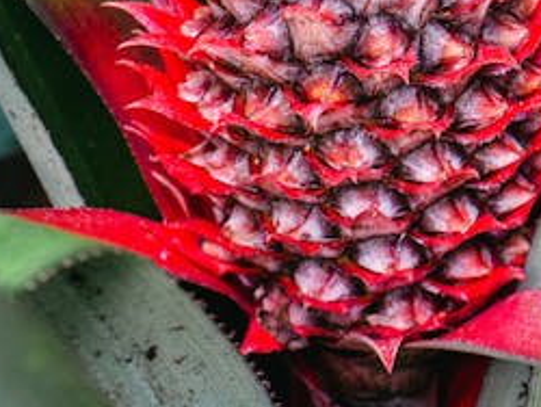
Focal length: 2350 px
estimated depth of the pineapple at pixel (358,40) ... 519 mm
est. distance the leaf with red tip at pixel (146,243) to the pineapple at pixel (358,40) ... 67 mm
measured depth of the leaf with red tip at pixel (146,243) ... 530 mm
real distance the surface at (215,42) to the surface at (286,182) ... 35 mm
the surface at (215,42) depth value ... 524 mm
lens-to-surface at (286,182) distance ... 518 mm
